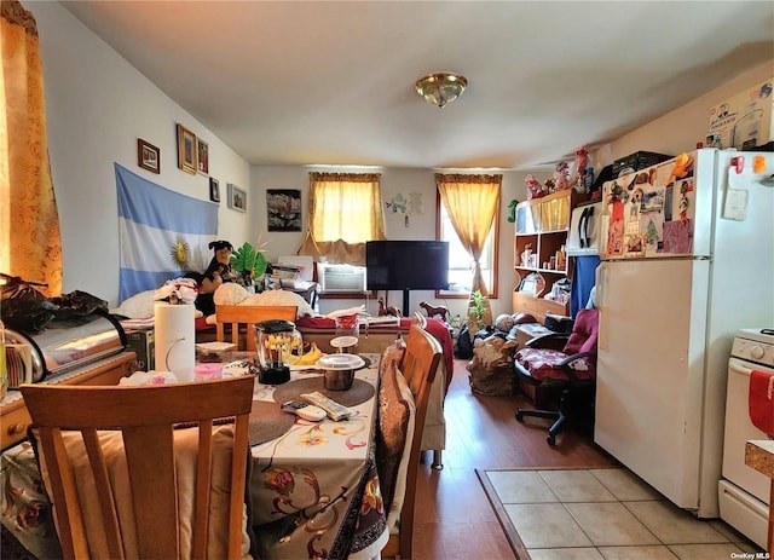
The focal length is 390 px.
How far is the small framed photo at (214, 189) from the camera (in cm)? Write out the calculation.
Edges: (214, 178), (215, 202)
True span ≈ 22.9 cm
Apparent span = √((215 - 214)² + (202 - 178)²) = 24 px
Depth = focal length × true span / apparent span = 390 × 22.9 / 24 = 372.1 cm
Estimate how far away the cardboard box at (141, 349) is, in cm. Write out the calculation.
Edges: (142, 330), (142, 370)
True span ≈ 16.6 cm
Apparent span = 370 - 330 = 40 px
Depth = focal length × true span / apparent span = 390 × 16.6 / 40 = 161.9 cm
